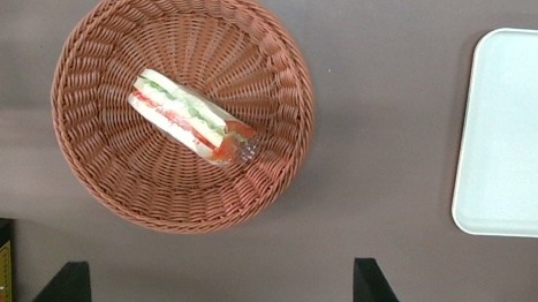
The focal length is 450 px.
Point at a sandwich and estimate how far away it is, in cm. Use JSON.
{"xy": [192, 118], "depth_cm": 46.7}
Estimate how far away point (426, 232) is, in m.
0.584
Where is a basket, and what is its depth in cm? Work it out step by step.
Position in the image: (98, 165)
Edge pixels: (51, 105), (312, 105)
Span in pixels = 312 - 51 = 261 px
True span ≈ 29.4 cm
Depth = focal length · true span / span in pixels = 450 · 29.4 / 261 = 50.7 cm
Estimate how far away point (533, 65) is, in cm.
54.5
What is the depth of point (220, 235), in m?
0.586
